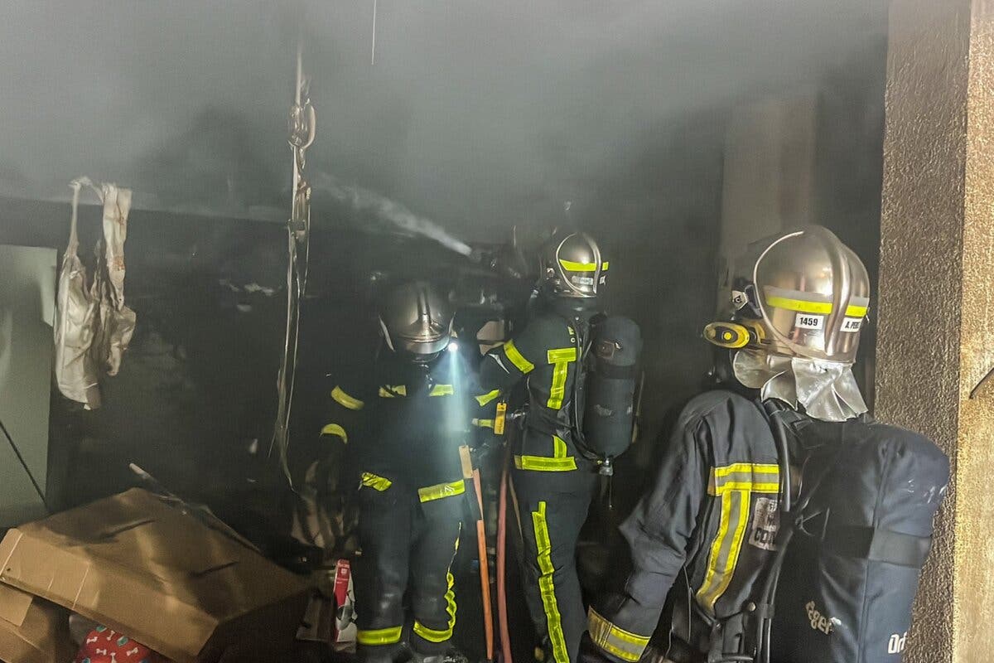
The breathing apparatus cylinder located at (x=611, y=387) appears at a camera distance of 105.5 inches.
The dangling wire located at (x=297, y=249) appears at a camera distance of 107.2 inches.
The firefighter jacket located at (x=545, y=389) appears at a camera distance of 112.4 inches.
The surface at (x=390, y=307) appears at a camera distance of 106.1 inches.
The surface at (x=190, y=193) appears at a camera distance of 101.3 inches.
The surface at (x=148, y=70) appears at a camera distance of 88.7 inches.
